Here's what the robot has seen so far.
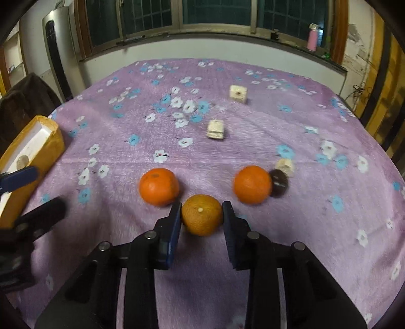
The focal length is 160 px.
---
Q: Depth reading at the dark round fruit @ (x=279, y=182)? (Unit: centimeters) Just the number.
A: 12.4
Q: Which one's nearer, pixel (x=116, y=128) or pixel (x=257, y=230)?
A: pixel (x=257, y=230)
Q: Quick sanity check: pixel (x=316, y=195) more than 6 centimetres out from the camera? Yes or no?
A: Yes
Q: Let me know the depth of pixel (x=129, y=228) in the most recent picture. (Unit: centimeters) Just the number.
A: 11.7
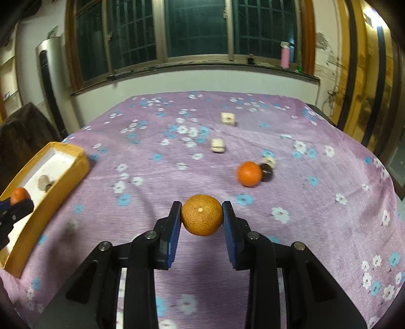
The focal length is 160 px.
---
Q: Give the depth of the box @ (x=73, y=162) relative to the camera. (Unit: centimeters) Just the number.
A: 20.8
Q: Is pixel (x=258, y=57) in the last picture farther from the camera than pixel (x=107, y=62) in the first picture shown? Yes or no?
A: No
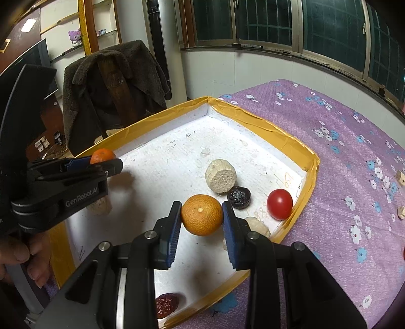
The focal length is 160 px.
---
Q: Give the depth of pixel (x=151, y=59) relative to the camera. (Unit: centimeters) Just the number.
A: 71.1
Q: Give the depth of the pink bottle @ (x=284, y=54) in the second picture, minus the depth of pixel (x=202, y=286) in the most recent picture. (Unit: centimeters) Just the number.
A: 69.8
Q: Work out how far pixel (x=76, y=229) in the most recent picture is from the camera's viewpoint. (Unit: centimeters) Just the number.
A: 13.7
